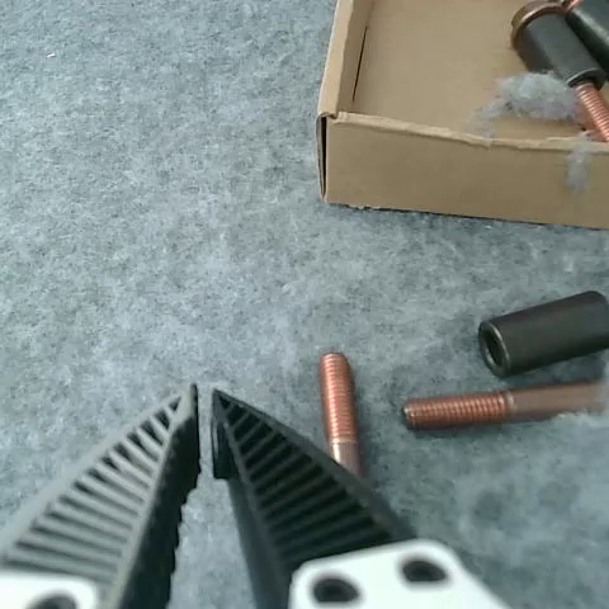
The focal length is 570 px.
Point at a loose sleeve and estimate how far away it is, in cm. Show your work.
Location: (550, 331)
Edges: (541, 305), (556, 362)
Size in pixels = √((556 - 541)² + (362 - 305)²) = 59 px
Real size ≈ 1.6 cm
Depth = focal length × real size / size in pixels = 570 × 1.6 / 59 = 15.5 cm
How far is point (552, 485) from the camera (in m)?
0.151
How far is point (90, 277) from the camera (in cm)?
20.7
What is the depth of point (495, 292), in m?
0.178
